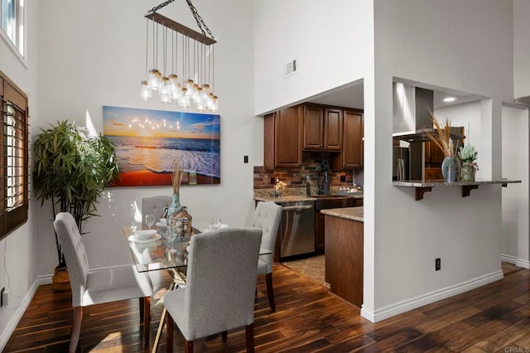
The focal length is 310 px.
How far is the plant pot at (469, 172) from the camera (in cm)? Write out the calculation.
Opposite edges: (468, 164), (468, 181)
Actual span ≈ 17.5 cm
Apparent span = 181 - 164 = 17 px
Depth = focal length × actual span / apparent span = 310 × 17.5 / 17 = 319.1 cm
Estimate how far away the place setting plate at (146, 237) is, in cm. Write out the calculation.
Opposite edges: (127, 237), (160, 235)
Actual span ≈ 27.0 cm
Apparent span = √((160 - 127)² + (237 - 235)²) = 33 px
Depth = focal length × actual span / apparent span = 310 × 27.0 / 33 = 253.6 cm
